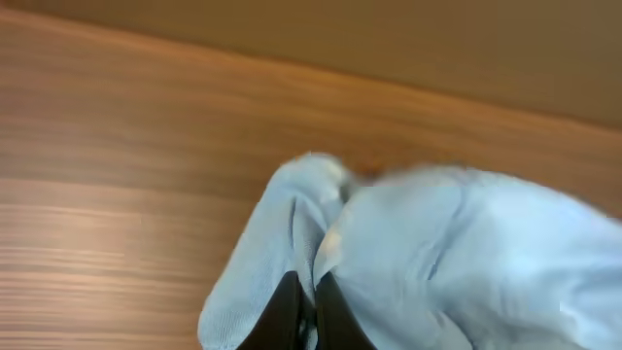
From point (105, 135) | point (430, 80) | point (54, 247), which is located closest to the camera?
point (54, 247)

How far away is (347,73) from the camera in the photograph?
0.22 meters

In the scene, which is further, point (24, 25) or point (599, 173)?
point (599, 173)

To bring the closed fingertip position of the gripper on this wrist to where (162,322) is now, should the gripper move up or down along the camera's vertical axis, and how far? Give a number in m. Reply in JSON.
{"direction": "down", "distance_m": 0.041}

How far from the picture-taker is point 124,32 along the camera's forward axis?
0.20 metres

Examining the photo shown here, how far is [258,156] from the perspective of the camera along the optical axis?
0.630 feet

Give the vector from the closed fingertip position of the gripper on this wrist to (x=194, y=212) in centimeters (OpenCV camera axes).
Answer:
(-6.5, -1.3, 8.1)

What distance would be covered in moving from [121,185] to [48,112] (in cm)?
6.3

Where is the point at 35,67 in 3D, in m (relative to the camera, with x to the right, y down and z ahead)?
(-0.165, -0.065, 0.187)

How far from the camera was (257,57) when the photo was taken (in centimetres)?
21.1

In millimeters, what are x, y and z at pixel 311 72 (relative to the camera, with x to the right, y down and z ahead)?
(0, -70, 214)

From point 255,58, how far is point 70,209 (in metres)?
0.14

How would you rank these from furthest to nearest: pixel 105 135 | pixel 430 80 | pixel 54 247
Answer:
pixel 430 80 → pixel 105 135 → pixel 54 247

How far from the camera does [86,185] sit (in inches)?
6.78

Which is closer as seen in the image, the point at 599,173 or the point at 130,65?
the point at 130,65

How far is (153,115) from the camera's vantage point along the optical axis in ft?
0.62

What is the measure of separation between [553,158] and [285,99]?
19.6 cm

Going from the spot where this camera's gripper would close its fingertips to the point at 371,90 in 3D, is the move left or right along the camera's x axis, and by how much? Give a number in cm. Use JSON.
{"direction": "right", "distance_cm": 4.2}

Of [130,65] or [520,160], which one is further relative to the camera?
[520,160]

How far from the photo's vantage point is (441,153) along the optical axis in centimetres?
21.2

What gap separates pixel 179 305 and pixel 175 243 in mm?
32

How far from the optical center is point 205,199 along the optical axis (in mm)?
180

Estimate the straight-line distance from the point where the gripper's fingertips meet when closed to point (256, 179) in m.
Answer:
0.10

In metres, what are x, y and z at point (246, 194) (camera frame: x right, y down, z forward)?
(-0.038, 0.011, 0.184)

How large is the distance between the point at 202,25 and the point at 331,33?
80 mm

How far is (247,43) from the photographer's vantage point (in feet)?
0.67

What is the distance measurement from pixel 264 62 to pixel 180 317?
0.16 meters
